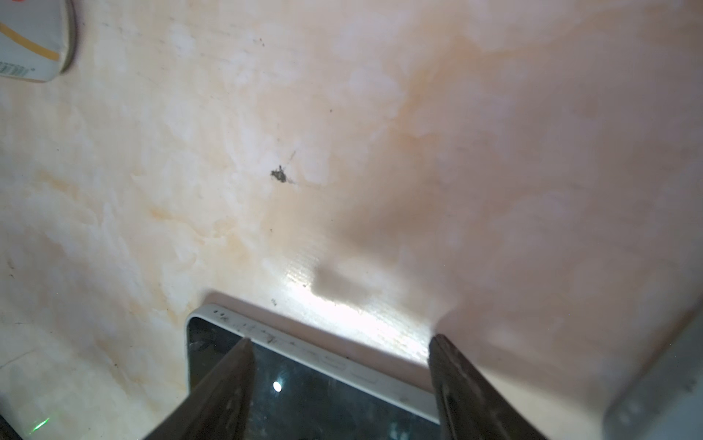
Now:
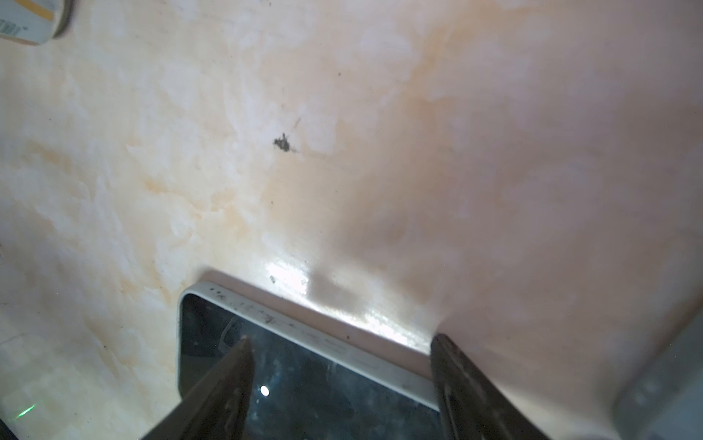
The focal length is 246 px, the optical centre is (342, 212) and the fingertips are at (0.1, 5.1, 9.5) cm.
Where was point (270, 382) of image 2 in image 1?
[275, 399]
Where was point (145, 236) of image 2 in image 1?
[151, 261]
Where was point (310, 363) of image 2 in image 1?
[312, 380]
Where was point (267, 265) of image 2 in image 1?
[268, 289]
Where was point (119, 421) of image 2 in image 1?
[131, 435]
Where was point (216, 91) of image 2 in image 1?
[215, 125]
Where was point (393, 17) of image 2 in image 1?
[380, 58]
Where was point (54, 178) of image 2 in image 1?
[62, 205]
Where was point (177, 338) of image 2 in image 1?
[185, 358]
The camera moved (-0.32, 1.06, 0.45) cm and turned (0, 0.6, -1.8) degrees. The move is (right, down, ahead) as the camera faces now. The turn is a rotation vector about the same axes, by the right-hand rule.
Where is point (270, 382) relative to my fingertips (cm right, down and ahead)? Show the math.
In image 1: (275, 399)
Lens distortion: small, but non-square pixels can throw off triangulation
Depth ≈ 11.6 cm
Right of the camera ≈ -3.4 cm
Down from the camera ≈ 7.5 cm
From the fingertips = (right, down, depth) − fingertips = (-3.4, 7.5, 11.6) − (0.1, 5.1, 9.5) = (-3.5, 2.4, 2.1) cm
Between the fingers? no
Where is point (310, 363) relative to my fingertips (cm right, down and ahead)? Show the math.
In image 1: (312, 380)
Lens distortion: small, but non-square pixels can throw off triangulation
Depth ≈ 10.5 cm
Right of the camera ≈ -1.4 cm
Down from the camera ≈ 6.0 cm
From the fingertips = (right, down, depth) − fingertips = (-1.4, 6.0, 10.5) − (0.1, 5.1, 9.5) = (-1.5, 0.9, 1.0) cm
Between the fingers? maybe
